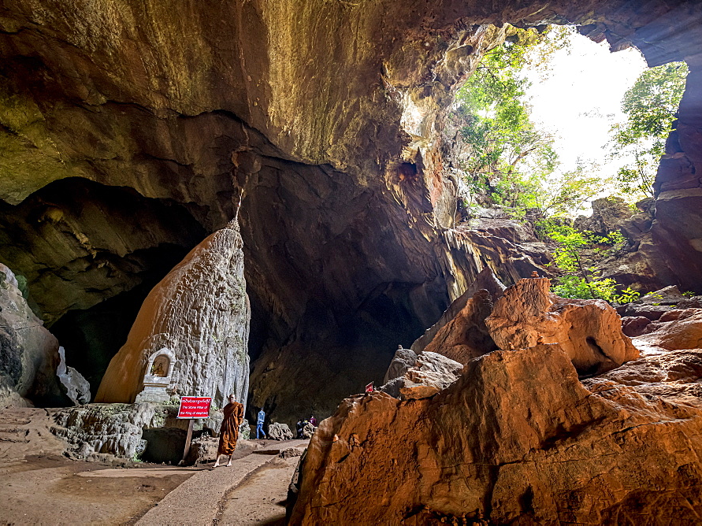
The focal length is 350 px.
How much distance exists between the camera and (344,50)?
317 inches

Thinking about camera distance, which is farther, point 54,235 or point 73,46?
point 54,235

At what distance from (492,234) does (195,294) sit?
36.6ft

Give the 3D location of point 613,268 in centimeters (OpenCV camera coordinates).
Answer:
(893, 21, 1212)

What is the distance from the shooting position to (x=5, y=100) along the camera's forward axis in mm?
8109

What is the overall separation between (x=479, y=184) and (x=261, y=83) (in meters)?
11.7

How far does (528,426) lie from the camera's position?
256 centimetres

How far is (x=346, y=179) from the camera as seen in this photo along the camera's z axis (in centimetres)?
1242

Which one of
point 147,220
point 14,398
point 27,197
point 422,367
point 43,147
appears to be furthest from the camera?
point 147,220

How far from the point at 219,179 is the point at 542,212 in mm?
13541

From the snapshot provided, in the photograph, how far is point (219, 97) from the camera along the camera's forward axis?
900cm

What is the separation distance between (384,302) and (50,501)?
47.7ft

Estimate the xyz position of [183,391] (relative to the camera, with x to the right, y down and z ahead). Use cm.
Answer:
(-415, 320, 841)

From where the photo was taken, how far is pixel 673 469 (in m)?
2.14

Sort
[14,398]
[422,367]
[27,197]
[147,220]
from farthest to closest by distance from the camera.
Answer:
[147,220] → [27,197] → [14,398] → [422,367]

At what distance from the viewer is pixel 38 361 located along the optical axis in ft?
28.0

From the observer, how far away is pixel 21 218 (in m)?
11.8

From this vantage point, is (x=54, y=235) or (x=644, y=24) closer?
(x=644, y=24)

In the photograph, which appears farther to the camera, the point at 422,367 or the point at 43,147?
the point at 43,147

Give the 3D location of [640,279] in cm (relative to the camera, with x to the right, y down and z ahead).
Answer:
(926, 55, 1140)

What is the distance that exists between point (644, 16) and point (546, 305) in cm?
716

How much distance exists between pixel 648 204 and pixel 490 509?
15521 mm

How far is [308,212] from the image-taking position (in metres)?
14.3
